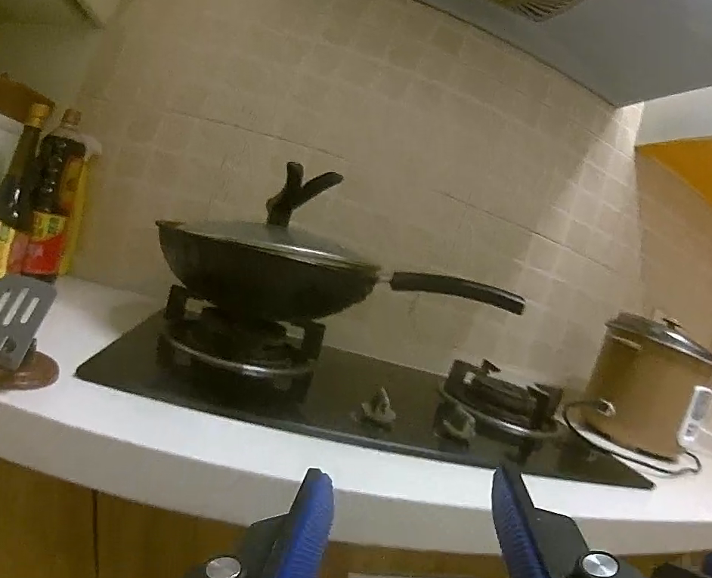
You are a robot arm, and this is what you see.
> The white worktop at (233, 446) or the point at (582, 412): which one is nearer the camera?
The white worktop at (233, 446)
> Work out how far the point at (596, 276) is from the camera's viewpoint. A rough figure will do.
102cm
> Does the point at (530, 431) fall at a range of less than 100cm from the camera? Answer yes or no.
Yes
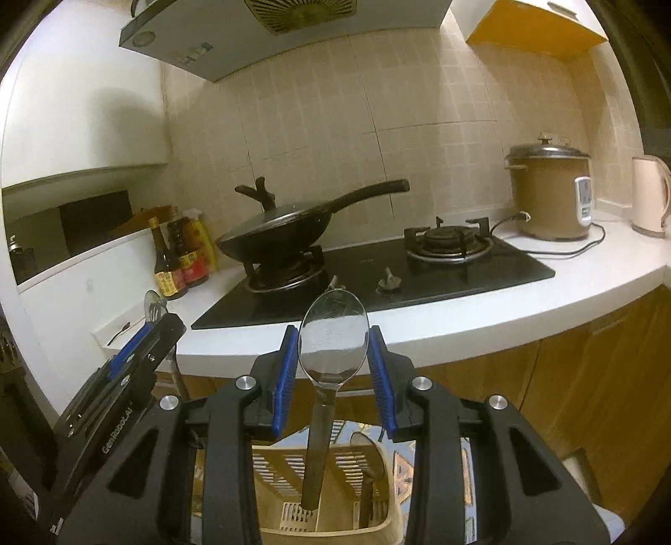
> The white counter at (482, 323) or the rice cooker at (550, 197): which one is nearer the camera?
The white counter
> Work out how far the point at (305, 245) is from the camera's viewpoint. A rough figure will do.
59cm
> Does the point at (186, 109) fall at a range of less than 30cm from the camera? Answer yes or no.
No
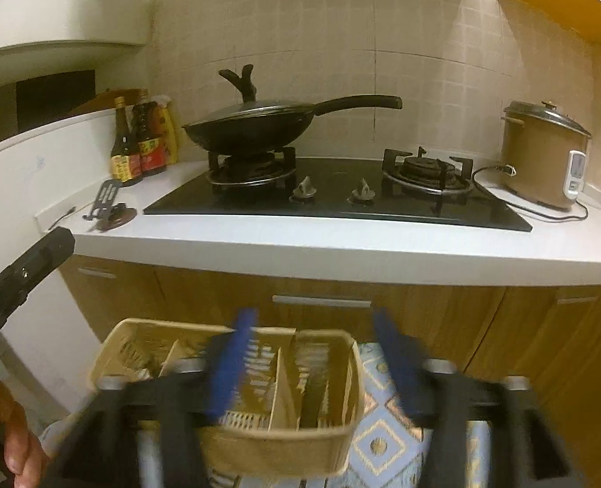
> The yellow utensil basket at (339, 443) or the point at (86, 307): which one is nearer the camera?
The yellow utensil basket at (339, 443)
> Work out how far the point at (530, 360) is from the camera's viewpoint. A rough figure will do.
41cm
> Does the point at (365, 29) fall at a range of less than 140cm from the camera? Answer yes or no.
Yes
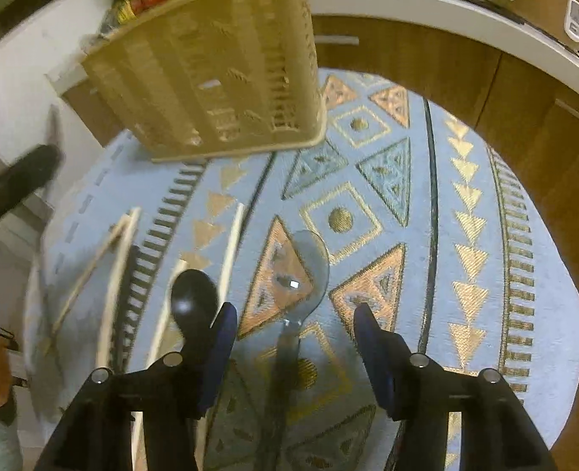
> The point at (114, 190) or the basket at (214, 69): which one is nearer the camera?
The basket at (214, 69)
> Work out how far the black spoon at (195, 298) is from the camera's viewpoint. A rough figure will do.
15cm
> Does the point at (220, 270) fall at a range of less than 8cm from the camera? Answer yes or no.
No
